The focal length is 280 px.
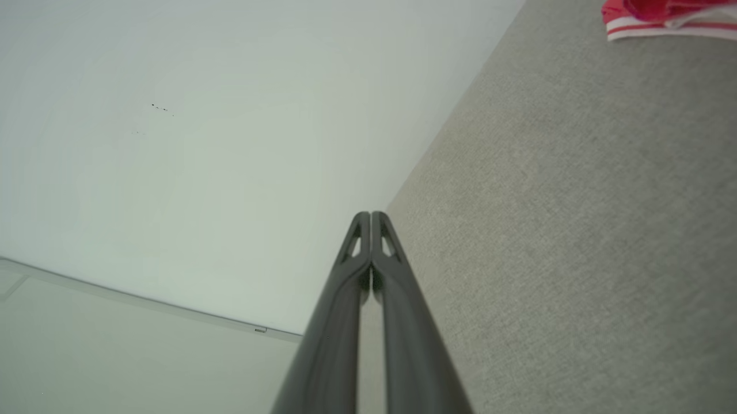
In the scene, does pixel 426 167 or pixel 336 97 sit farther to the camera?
pixel 336 97

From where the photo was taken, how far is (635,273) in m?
0.131

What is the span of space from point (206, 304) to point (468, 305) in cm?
105.3

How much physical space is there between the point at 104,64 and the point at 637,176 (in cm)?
82.9

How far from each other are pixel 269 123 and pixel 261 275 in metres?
0.513

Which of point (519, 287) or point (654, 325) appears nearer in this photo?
point (654, 325)

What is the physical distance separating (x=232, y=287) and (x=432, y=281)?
0.865 metres

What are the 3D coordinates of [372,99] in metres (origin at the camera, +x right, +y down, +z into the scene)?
(0.013, -0.215, 0.577)

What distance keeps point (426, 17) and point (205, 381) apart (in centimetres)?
124.7

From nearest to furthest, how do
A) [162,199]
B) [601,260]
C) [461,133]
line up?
[601,260], [461,133], [162,199]

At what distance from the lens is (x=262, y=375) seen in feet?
3.275

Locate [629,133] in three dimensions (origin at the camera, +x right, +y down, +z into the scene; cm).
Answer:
(15.0, -4.0, 15.4)

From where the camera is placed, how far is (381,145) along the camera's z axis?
2.081 ft

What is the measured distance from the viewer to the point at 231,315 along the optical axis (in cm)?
103.2

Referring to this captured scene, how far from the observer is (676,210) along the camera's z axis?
0.405 ft

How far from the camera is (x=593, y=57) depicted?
0.637 feet

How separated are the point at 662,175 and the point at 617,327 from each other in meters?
0.079

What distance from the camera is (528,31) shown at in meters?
0.283

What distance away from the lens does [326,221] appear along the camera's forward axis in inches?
30.01

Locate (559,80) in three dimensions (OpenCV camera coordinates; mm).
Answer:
(152, -98, 217)

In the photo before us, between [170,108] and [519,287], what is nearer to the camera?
[519,287]

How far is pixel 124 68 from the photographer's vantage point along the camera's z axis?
0.548m

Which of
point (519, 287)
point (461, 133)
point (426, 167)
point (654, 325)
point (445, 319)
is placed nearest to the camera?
point (654, 325)
